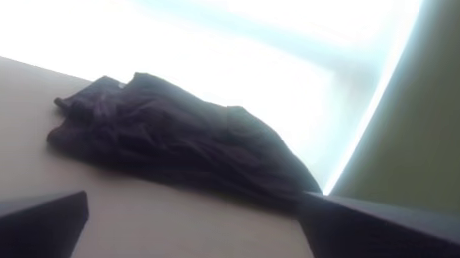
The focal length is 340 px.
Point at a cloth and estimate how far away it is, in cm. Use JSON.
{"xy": [179, 135], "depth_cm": 40.4}
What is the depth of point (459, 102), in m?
0.690
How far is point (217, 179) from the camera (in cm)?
36.9
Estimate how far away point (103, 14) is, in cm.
61.6
